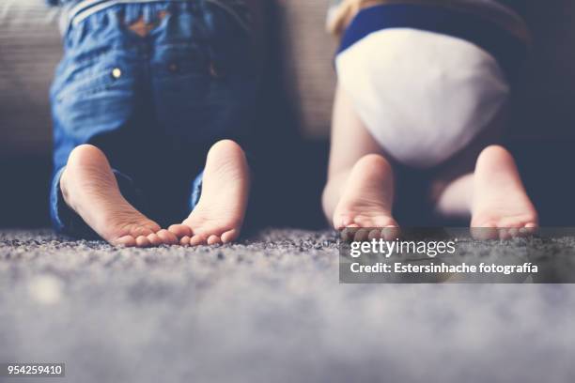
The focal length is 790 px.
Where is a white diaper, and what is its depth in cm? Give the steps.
Position in the image: (421, 92)
Edge pixels: (336, 68), (498, 111)
Apparent size = √((498 - 336)² + (111 - 68)²) = 168 px
True size ≈ 23.0 cm
Distance = focal length × true size / apparent size = 790 × 23.0 / 168 = 108.2 cm
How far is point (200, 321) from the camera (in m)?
0.686
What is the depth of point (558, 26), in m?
1.264
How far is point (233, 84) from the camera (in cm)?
115.1
